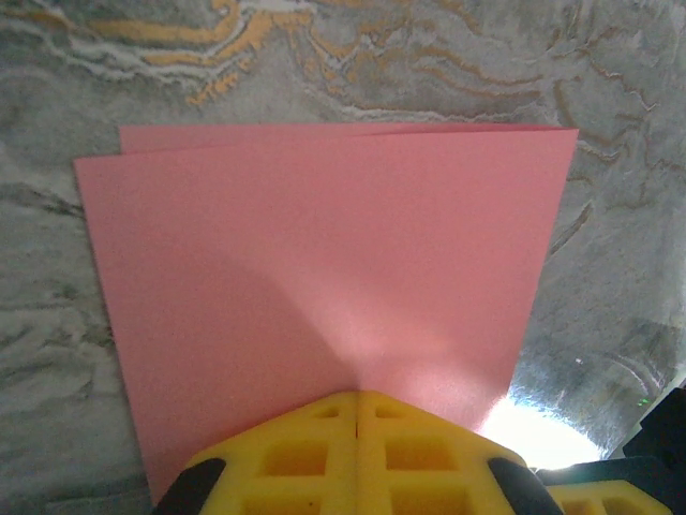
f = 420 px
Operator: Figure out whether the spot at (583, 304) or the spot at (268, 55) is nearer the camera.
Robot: It's the spot at (268, 55).
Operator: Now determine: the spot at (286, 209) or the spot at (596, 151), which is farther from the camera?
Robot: The spot at (596, 151) is farther.
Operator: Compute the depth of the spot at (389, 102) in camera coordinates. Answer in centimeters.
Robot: It's about 7.3 centimeters away.
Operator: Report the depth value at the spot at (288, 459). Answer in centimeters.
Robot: Maybe 7.2 centimeters.
